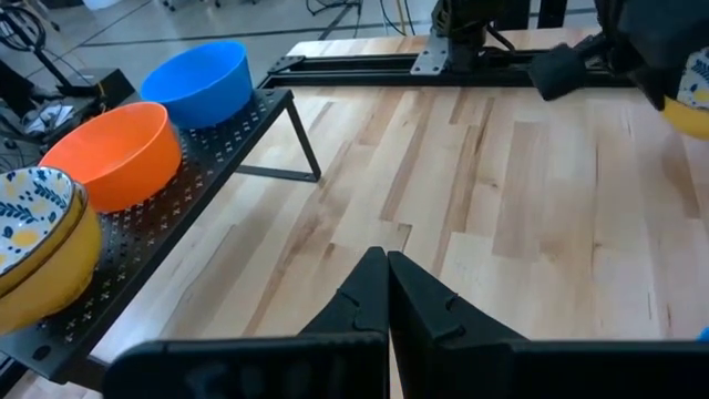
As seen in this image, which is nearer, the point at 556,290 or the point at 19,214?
the point at 19,214

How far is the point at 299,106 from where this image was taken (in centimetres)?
63.1

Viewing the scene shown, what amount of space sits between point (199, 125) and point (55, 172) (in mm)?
148

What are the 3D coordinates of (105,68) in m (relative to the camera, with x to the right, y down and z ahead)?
(-2.309, -1.226, 3.245)

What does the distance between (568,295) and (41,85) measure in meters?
4.343

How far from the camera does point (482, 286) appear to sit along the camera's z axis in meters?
0.340

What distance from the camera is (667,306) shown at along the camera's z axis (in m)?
0.292

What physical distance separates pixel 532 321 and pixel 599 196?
0.543 ft

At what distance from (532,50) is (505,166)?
0.862 feet

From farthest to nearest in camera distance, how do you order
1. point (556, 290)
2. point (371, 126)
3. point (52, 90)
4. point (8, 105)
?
point (52, 90), point (8, 105), point (371, 126), point (556, 290)

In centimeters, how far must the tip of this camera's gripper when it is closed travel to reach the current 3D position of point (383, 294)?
3.5

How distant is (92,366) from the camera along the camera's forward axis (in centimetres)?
24.3

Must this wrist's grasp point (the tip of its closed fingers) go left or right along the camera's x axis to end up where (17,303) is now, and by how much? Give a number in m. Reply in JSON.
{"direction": "left", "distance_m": 0.206}

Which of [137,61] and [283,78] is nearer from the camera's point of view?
[283,78]

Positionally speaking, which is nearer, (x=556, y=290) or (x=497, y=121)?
(x=556, y=290)

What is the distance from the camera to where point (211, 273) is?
425mm

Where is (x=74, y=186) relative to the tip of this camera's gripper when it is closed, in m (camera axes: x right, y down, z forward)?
(-0.199, -0.029, 0.127)

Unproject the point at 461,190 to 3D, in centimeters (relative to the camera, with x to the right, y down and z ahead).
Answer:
(12.2, -1.4, 42.4)

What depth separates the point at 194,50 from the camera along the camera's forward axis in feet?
1.375

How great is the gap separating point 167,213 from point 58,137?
3.345m

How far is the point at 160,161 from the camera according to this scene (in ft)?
1.022

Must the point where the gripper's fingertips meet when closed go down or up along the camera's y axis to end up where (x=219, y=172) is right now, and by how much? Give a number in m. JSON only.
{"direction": "up", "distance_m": 0.046}

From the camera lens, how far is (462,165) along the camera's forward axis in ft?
1.476

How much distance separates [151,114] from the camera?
344 mm

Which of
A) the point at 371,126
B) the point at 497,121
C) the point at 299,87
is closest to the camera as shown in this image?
the point at 497,121

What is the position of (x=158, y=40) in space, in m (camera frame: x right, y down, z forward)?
(-2.043, -1.659, 3.643)

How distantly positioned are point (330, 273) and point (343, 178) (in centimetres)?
14.3
